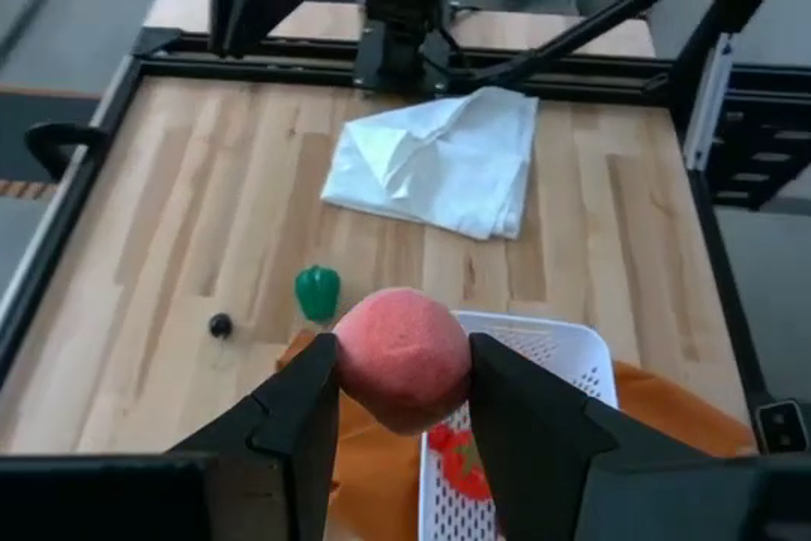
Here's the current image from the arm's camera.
Q: Compute the depth of the pepper at x=319, y=278 in camera coordinates. Reply in plain English.
A: The scene depth at the pepper at x=319, y=278 is 48.6 cm.
Q: How wide is the pepper at x=319, y=278 from the gripper's point of view? Reply in plain English.
A: The breadth of the pepper at x=319, y=278 is about 4.2 cm.
Q: Quick check: width of the pink ball? Reply in plain English.
A: From the image, the width of the pink ball is estimated at 2.7 cm.
Q: Estimate the distance that separates the pepper at x=319, y=278 and the pink ball at x=404, y=346. Reply in plain English.
A: The distance of the pepper at x=319, y=278 from the pink ball at x=404, y=346 is about 39.2 cm.
